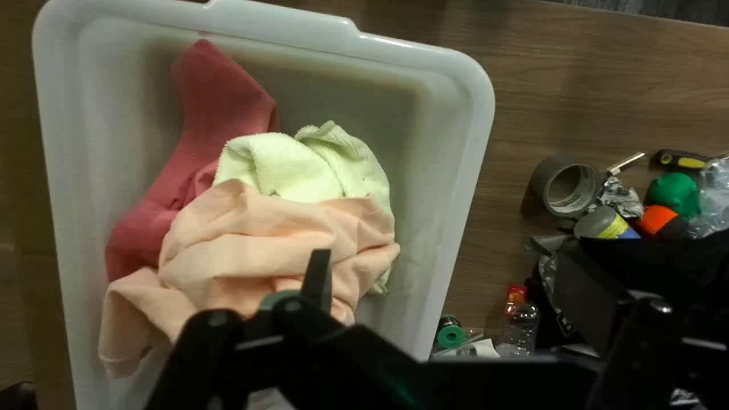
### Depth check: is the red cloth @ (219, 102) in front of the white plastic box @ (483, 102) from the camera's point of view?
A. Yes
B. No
B

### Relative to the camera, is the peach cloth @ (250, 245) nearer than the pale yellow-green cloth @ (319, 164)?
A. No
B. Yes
B

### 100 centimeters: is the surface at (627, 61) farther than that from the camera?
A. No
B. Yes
A

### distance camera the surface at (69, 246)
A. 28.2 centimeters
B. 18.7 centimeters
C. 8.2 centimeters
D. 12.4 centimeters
A

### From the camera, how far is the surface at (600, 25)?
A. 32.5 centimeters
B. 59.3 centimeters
B

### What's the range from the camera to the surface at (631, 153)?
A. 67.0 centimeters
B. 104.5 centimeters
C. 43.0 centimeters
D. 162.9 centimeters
A

